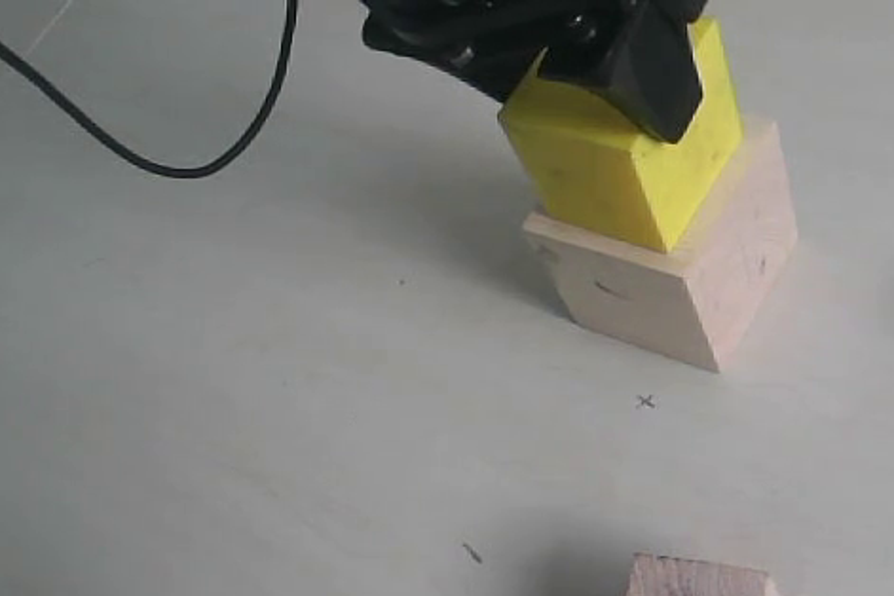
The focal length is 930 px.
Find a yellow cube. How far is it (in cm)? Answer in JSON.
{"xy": [625, 185], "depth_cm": 33.6}
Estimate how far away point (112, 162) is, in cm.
69.1
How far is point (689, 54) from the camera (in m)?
0.303
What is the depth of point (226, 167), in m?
0.639
